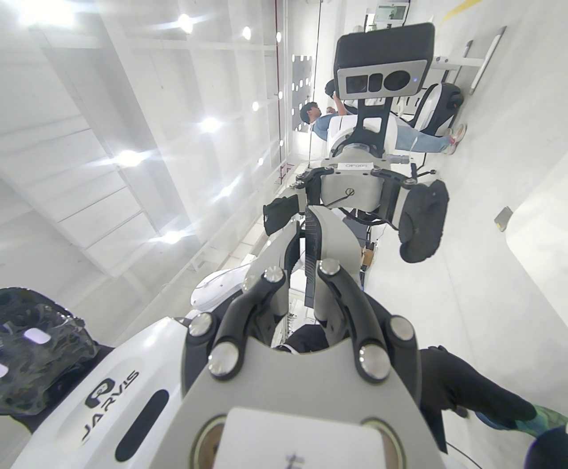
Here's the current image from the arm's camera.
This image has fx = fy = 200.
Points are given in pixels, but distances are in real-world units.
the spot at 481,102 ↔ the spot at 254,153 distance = 5.08 m.
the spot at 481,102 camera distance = 1.76 m.
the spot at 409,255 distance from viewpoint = 0.16 m.
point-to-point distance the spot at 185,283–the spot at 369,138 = 5.49 m.
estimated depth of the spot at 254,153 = 5.79 m.
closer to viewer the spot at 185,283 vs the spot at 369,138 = The spot at 369,138.
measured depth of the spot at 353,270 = 0.09 m.
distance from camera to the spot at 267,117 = 5.93 m.
